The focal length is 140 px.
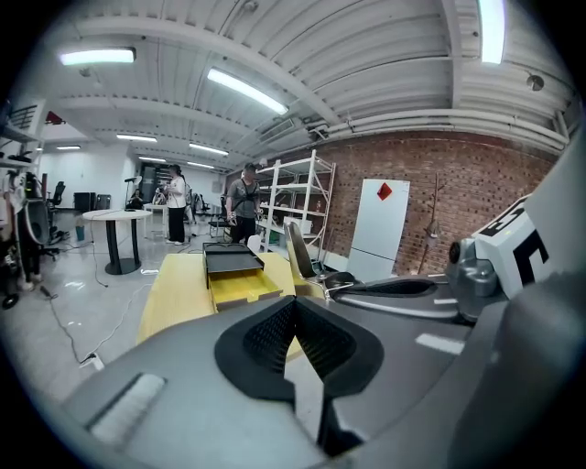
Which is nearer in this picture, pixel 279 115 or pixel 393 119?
pixel 393 119

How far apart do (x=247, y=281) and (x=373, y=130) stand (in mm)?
5680

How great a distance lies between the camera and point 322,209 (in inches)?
228.36

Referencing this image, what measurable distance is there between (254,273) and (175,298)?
24.98 inches

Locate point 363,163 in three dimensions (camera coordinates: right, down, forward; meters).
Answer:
(2.465, -2.523, 4.555)

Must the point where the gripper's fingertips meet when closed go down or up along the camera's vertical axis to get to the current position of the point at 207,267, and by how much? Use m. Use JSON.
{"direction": "down", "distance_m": 0.202}

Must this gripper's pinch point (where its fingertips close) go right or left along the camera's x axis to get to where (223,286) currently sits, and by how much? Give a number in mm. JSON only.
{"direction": "left", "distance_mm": 545}

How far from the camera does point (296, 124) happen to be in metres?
5.126

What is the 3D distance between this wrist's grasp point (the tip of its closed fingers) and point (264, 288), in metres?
1.021

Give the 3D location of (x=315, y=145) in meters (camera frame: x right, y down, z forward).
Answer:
(0.909, -4.202, 6.071)

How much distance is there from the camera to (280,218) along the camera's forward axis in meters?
7.622

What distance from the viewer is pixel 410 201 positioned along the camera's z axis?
3.503 metres

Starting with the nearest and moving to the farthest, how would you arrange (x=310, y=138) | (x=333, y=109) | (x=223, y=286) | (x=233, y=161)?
1. (x=223, y=286)
2. (x=333, y=109)
3. (x=310, y=138)
4. (x=233, y=161)

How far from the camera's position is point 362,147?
4.525m

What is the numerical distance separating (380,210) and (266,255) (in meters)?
2.850

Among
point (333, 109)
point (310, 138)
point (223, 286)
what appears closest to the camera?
point (223, 286)

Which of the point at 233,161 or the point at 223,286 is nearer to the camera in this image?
the point at 223,286

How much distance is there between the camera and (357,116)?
14.115ft

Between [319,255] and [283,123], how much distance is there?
5.917 meters

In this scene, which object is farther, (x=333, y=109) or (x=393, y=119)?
(x=333, y=109)

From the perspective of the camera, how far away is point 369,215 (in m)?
3.260

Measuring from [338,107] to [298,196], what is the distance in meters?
4.364

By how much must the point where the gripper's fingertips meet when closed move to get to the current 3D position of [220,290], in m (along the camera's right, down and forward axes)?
(-0.547, 0.368, 0.745)

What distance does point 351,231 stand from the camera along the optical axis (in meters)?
5.001

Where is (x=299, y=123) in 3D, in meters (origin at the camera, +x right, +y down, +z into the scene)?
(0.132, -4.648, 5.047)

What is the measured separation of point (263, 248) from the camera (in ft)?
23.394

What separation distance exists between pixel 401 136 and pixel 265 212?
309.44 inches
